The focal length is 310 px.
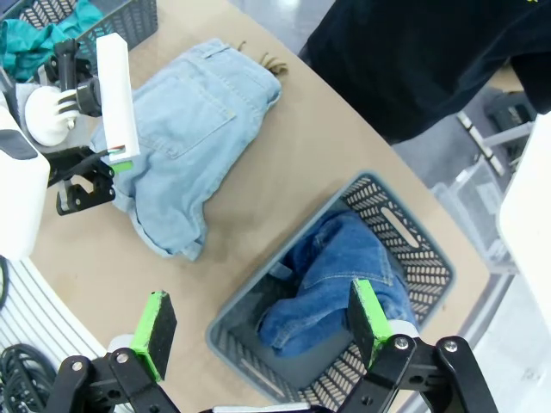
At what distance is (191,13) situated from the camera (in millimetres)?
506

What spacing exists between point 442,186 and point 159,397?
5.282ft

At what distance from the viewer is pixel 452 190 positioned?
4.843 ft

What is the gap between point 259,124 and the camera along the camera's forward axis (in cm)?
43.5

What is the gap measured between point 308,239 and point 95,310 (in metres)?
0.355

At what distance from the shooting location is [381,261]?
360 millimetres

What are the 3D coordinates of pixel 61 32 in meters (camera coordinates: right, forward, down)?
(-0.357, 0.366, -0.306)

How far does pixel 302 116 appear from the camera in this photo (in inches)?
20.51

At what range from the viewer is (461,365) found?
78 millimetres

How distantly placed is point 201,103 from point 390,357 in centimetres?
40.9

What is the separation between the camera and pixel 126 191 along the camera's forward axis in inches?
16.03

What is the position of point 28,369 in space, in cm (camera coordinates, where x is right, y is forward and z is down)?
(-55.0, 47.2, 34.4)

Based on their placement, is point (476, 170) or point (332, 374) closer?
point (332, 374)

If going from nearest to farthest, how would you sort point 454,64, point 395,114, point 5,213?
point 5,213, point 454,64, point 395,114

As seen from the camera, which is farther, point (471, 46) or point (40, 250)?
point (40, 250)

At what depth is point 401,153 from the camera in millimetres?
1584

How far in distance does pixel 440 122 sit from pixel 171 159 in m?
1.767

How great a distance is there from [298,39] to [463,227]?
134.2 cm

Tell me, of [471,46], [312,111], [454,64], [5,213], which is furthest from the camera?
[312,111]

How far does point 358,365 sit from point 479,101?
2139 millimetres

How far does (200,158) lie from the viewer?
1.310ft

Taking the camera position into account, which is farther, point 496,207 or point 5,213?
point 496,207

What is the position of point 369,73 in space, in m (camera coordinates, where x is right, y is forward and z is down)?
(0.179, 0.534, -0.269)
